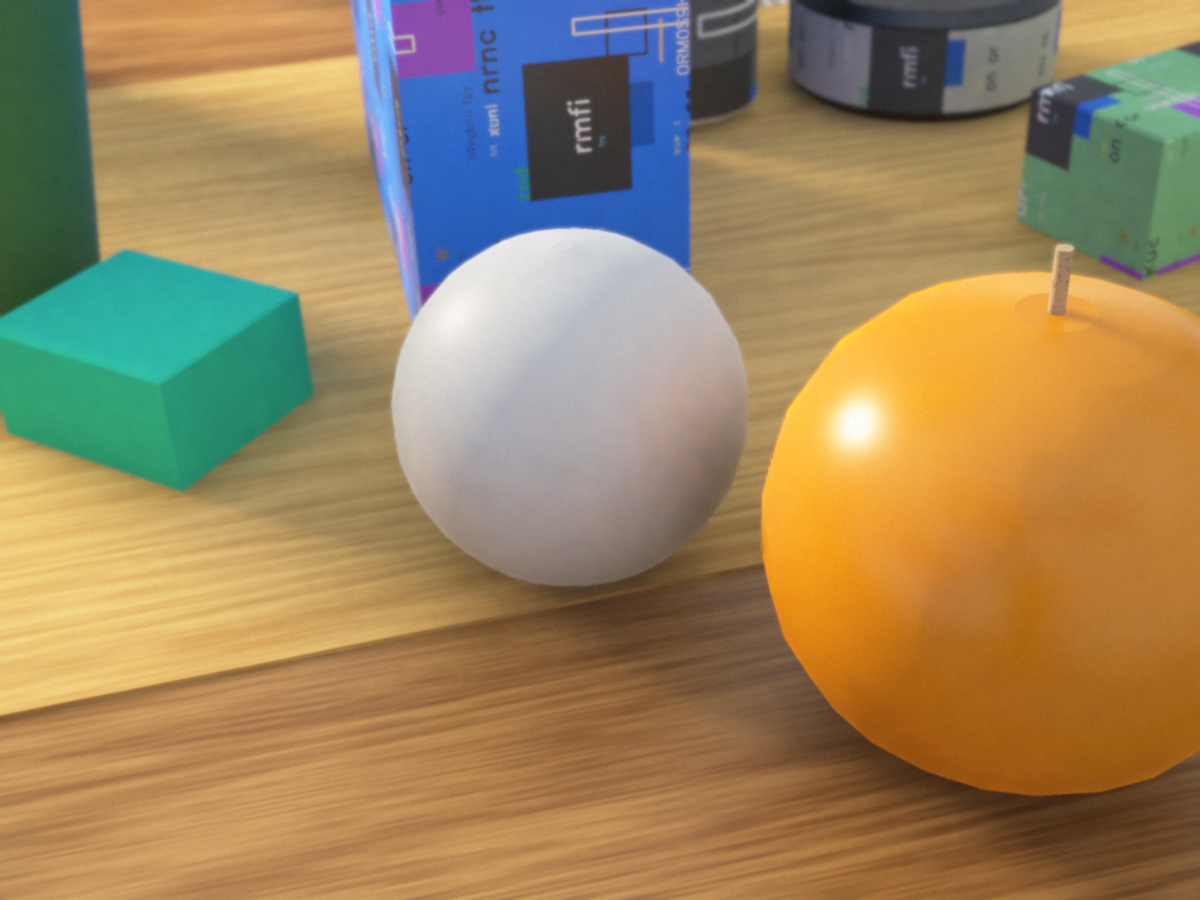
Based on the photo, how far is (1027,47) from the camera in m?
0.49

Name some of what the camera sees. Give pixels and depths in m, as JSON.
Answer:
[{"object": "ball", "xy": [570, 407], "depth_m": 0.268}]

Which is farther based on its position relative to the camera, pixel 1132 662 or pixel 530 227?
pixel 530 227

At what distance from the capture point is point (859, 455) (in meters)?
0.23

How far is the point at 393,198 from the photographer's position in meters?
0.40

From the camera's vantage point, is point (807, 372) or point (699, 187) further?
point (699, 187)

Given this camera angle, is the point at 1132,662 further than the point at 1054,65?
No

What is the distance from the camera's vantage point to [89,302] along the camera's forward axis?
0.36 metres

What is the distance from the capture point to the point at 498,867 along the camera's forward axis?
0.827ft

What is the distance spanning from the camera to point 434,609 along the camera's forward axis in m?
0.30

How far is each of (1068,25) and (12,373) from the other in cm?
38.7

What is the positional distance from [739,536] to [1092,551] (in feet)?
0.37

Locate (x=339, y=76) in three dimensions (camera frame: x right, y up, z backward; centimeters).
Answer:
(-8.8, 12.6, -55.2)

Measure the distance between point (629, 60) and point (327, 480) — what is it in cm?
10.7

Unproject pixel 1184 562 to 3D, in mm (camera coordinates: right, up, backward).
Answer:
(78, -15, -217)

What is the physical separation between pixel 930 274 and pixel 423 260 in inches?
5.45

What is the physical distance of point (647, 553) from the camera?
28.7 cm

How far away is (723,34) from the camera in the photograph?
0.48 m
